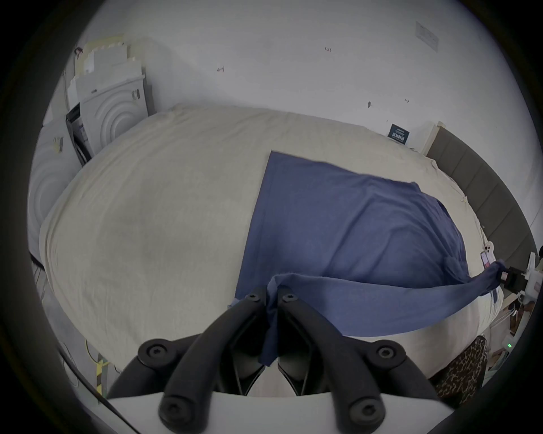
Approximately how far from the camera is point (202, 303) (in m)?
0.172

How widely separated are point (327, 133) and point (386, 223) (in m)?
0.480

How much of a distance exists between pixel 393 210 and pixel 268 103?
37.75 inches

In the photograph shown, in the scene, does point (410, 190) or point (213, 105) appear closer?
point (410, 190)

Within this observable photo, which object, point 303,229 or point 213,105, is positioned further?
point 213,105

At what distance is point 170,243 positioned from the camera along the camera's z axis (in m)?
0.218

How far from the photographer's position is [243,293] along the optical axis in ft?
0.613

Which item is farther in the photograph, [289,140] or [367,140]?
[367,140]

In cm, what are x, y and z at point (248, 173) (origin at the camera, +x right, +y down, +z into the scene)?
(-5.2, -9.6, 34.1)

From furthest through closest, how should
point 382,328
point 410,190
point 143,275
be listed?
1. point 410,190
2. point 143,275
3. point 382,328

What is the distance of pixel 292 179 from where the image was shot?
342 millimetres

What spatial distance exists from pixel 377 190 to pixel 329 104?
2.589 ft

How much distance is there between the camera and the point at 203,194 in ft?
0.951

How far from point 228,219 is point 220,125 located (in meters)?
0.484

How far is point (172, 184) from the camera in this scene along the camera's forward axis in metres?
0.303

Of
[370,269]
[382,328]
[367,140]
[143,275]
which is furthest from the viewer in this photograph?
[367,140]

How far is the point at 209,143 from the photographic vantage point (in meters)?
0.430

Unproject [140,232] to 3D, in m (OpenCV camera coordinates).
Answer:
(-0.234, 0.027, 0.221)

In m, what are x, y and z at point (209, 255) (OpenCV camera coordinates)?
(-0.090, 0.055, 0.216)

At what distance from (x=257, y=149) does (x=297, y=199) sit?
207 millimetres

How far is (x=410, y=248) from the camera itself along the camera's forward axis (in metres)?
0.254

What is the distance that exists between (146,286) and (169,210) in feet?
0.472

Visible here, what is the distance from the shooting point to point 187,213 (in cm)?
25.8
